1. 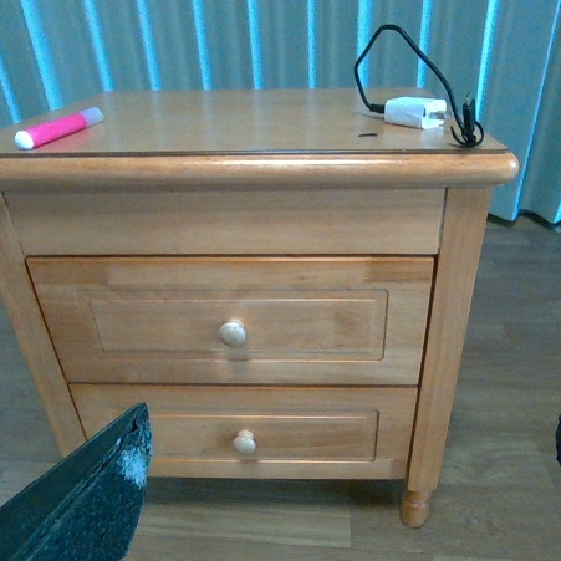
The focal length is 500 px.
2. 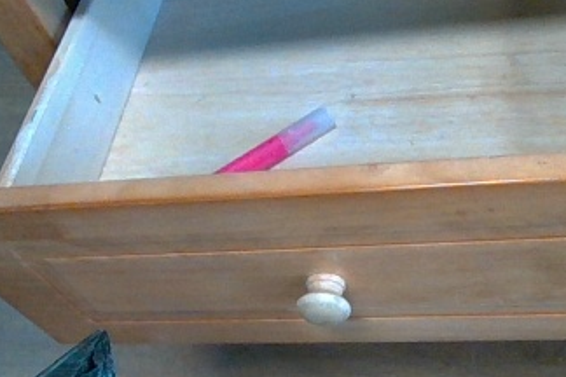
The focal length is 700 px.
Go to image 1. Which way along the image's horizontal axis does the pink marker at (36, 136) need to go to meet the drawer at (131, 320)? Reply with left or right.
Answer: right
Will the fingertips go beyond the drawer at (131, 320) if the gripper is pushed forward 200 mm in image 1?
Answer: no
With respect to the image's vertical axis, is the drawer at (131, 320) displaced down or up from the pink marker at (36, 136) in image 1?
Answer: down
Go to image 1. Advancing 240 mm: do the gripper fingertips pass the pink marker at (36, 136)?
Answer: no
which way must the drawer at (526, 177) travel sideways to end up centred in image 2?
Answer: left
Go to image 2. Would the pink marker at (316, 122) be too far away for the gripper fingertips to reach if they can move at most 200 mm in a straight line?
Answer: yes
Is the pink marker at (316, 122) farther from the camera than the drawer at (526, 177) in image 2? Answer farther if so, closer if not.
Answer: farther
